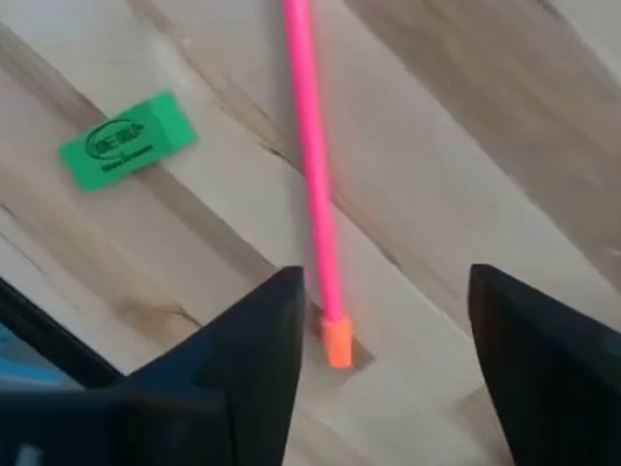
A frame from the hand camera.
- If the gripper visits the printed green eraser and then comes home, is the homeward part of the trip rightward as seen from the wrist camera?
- Yes.
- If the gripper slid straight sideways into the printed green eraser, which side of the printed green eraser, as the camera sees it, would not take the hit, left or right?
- Left.
